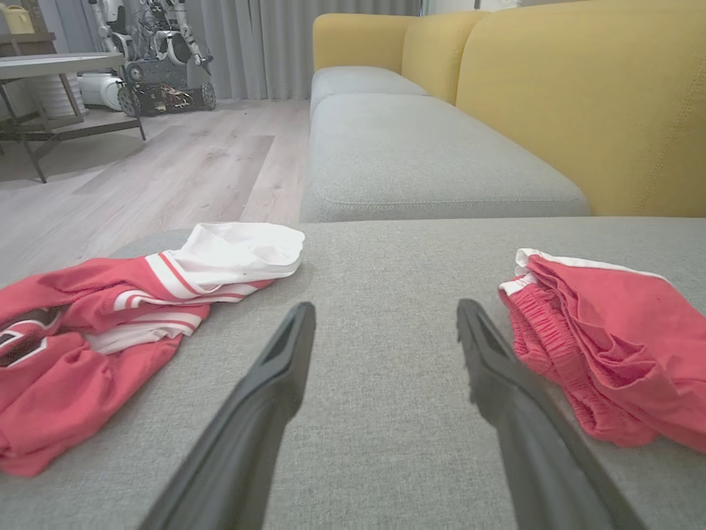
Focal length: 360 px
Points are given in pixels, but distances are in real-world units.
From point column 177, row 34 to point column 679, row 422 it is 3.606 meters.
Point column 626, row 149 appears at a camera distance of 0.623 meters.
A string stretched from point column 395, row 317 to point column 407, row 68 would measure 2.488 meters.
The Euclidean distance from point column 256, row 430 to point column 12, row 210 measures 1.864 meters.
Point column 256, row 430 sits 0.067 meters from the camera.
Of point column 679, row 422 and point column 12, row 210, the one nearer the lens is point column 679, row 422.
